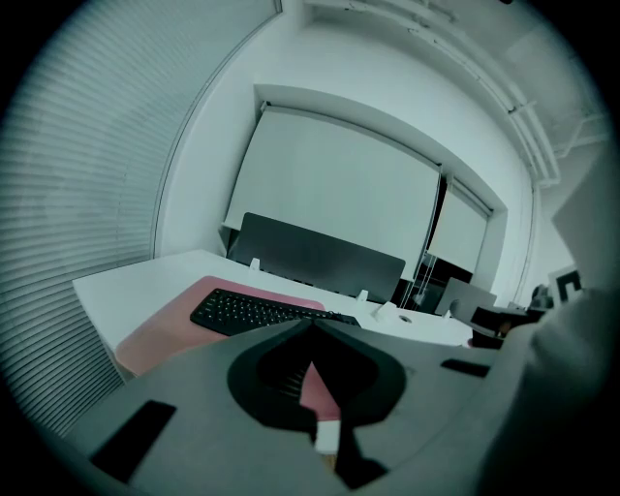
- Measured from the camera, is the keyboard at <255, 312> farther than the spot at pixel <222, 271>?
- no
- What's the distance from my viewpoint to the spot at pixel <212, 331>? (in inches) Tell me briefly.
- From the viewpoint of this photo, the spot at pixel <212, 331> is 9.8 in away.
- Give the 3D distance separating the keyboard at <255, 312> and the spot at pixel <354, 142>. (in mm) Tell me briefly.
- The straight-line distance between the keyboard at <255, 312> and the spot at pixel <354, 142> is 973 mm.
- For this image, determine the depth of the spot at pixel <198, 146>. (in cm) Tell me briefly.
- The camera is separated from the spot at pixel <198, 146> by 46.1 cm.
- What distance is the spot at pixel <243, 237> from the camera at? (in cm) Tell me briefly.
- The spot at pixel <243, 237> has a depth from the camera of 63.3 cm.
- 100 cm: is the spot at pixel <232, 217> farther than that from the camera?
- no
